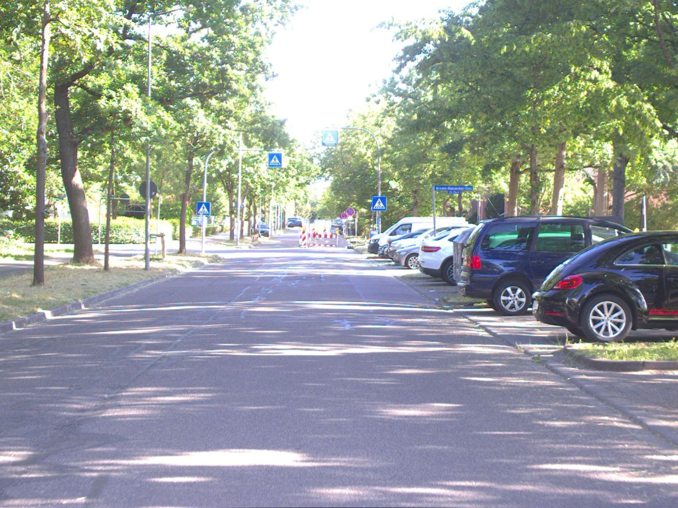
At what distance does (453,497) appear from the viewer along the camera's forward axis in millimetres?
8197

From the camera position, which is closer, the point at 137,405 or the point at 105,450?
the point at 105,450

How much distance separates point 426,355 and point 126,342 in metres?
4.30

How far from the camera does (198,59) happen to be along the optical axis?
160 feet

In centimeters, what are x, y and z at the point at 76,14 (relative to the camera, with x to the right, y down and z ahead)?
(-606, -550, 3348)

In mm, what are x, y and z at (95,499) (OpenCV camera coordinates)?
(-1375, 1378, 8196)

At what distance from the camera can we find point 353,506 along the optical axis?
790cm

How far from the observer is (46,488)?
8656 millimetres

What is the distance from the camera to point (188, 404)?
12485 millimetres

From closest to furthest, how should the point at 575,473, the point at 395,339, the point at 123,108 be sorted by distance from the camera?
the point at 575,473
the point at 395,339
the point at 123,108

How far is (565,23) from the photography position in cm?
3091

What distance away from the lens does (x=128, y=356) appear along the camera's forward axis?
56.2 feet

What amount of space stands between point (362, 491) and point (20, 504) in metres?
1.93

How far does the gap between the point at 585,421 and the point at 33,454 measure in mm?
4342

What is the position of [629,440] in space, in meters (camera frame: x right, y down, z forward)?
(2.08, 1.33, 10.41)

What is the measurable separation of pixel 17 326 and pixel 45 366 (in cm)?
662

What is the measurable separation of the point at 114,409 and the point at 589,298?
8438 millimetres

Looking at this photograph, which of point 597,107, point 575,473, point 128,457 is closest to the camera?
point 575,473

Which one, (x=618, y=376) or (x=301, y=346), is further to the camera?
(x=301, y=346)

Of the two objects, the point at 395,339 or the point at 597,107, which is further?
the point at 597,107

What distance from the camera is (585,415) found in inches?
464

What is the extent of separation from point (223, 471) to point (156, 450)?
38.7 inches

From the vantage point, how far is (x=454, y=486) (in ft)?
28.2
